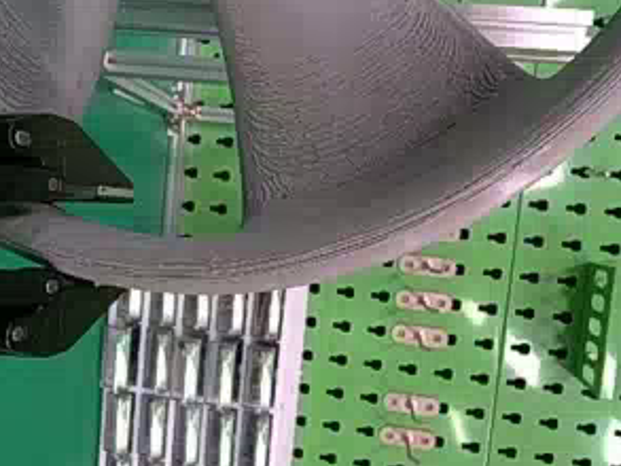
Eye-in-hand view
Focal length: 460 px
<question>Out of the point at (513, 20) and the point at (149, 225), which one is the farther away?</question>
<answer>The point at (149, 225)</answer>
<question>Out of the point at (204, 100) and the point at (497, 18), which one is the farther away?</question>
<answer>The point at (204, 100)</answer>
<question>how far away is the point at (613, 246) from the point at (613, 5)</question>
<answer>31.9 centimeters</answer>
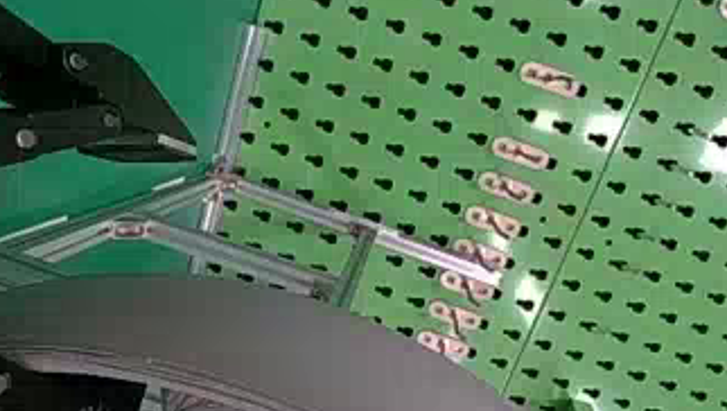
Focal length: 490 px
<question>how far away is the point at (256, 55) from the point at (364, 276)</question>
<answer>33.0 centimeters</answer>
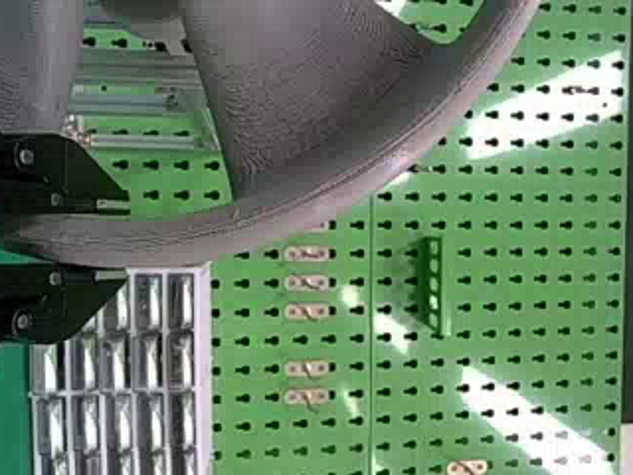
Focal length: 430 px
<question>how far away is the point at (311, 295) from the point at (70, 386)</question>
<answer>38.1 centimeters</answer>
